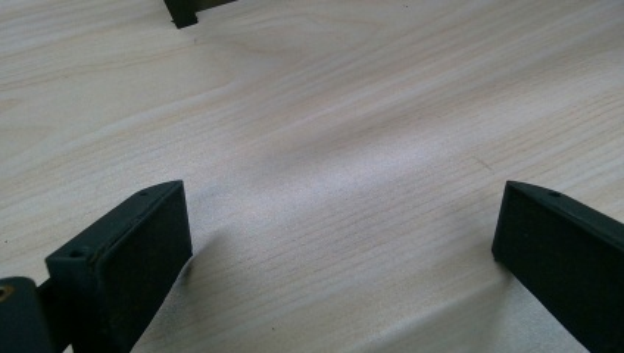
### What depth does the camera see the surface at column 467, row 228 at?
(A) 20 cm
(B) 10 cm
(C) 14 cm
C

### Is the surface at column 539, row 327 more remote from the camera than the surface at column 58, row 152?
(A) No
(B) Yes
A

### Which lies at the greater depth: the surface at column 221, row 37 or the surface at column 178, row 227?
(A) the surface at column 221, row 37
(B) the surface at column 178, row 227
A

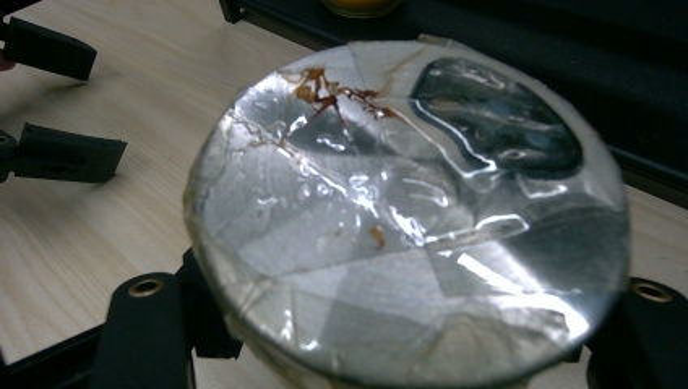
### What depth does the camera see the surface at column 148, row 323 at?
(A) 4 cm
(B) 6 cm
B

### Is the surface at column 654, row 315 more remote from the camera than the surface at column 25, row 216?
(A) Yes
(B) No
B

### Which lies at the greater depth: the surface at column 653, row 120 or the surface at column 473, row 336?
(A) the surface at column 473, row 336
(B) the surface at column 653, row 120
B

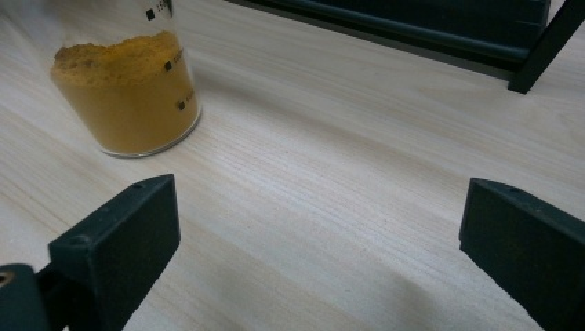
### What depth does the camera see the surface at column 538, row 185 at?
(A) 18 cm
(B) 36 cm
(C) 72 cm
A

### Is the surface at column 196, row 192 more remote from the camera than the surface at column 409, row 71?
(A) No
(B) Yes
A

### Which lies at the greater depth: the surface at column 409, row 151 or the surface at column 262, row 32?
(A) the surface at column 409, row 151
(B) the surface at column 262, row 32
B

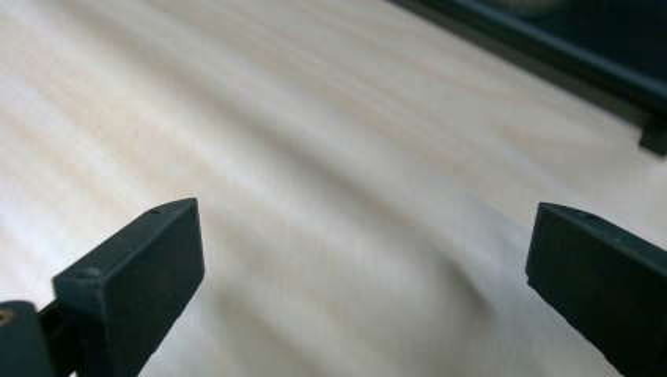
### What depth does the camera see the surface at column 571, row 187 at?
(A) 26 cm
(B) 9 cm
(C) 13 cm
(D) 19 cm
D

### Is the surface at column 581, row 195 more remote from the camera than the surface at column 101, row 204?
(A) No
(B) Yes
B

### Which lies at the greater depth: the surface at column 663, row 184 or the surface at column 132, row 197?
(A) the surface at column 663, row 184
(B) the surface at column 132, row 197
A

